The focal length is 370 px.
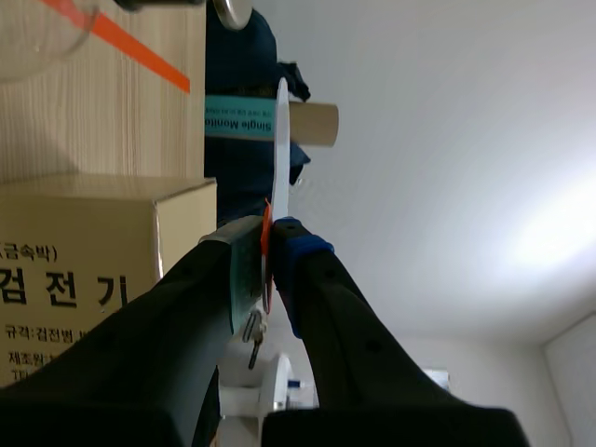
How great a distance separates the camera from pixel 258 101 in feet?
2.046

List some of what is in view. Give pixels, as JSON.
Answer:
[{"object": "thin white paddle", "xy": [281, 150]}]

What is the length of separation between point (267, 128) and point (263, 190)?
0.108 metres

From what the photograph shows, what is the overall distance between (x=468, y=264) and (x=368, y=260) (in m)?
0.491

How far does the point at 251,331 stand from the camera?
2.292 metres

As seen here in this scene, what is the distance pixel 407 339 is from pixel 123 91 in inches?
102.28

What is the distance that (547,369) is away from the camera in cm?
236.4

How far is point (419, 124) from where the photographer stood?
3.993 feet

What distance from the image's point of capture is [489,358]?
96.49 inches

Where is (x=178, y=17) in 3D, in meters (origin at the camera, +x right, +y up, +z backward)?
(-0.152, 0.247, -0.435)

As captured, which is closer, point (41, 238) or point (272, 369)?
point (41, 238)

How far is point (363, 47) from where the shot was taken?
104.9cm

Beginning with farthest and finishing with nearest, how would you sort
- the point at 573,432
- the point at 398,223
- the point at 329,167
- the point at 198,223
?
the point at 573,432
the point at 398,223
the point at 329,167
the point at 198,223

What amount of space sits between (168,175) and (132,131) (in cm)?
8.9

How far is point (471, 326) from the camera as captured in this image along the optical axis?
2323 millimetres

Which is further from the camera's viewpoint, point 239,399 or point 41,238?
point 239,399

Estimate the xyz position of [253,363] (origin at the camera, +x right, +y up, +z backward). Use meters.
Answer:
(-0.347, -0.984, -2.511)

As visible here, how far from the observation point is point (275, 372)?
2.197 metres
